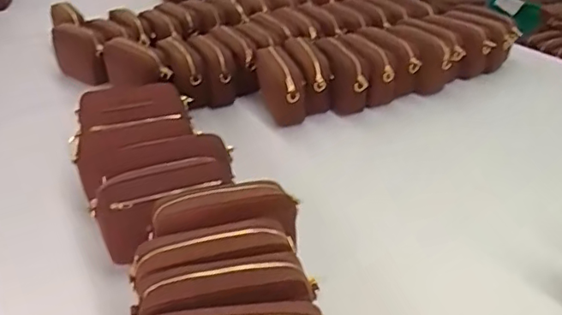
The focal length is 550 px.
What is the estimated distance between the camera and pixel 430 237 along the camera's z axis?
30.48 inches

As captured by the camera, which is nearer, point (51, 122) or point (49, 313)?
point (49, 313)

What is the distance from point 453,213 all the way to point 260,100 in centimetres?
55.7

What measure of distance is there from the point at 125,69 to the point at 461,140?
2.454 ft

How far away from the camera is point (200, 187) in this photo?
30.26 inches

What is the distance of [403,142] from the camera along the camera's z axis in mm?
976

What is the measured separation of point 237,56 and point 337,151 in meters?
0.343

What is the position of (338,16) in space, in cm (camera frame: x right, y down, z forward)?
(14.1, -34.5, 133.6)

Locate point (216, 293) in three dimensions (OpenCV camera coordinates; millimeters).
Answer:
(-69, 144, 581)

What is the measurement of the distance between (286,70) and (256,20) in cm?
29.5

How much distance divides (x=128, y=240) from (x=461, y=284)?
17.66 inches

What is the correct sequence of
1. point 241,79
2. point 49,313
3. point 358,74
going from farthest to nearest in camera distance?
1. point 241,79
2. point 358,74
3. point 49,313

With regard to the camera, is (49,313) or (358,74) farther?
(358,74)

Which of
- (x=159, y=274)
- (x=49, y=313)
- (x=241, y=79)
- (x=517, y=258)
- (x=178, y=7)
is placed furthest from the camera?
(x=178, y=7)

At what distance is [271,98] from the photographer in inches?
45.91

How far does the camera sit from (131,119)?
955 mm

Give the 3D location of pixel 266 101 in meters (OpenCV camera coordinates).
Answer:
(-0.033, -0.123, 1.200)

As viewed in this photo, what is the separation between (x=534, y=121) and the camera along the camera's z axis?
41.96 inches

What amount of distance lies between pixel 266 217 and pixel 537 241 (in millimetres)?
378

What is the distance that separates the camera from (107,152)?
3.019 feet

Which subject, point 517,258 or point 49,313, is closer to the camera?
point 517,258

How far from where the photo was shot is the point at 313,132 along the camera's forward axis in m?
1.110

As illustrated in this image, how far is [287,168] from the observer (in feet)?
3.434
